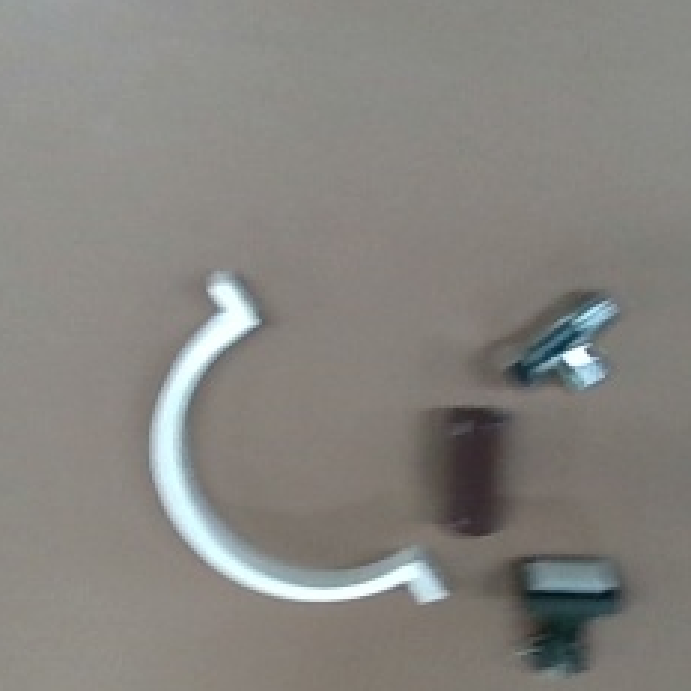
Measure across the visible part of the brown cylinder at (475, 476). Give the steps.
Physical span: about 6.5 cm
Opposite edges: (475, 406), (475, 534)
Apparent span = 534 - 406 = 128 px
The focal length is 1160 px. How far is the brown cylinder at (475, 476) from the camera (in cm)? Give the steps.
Distance from the camera = focal length * physical span / apparent span = 1160 * 6.5 / 128 = 58.9 cm
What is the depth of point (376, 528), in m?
0.61
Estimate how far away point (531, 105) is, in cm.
54.6
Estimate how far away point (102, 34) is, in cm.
54.1
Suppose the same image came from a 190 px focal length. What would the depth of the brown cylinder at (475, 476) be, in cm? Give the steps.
Distance from the camera = focal length * physical span / apparent span = 190 * 6.5 / 128 = 9.6 cm
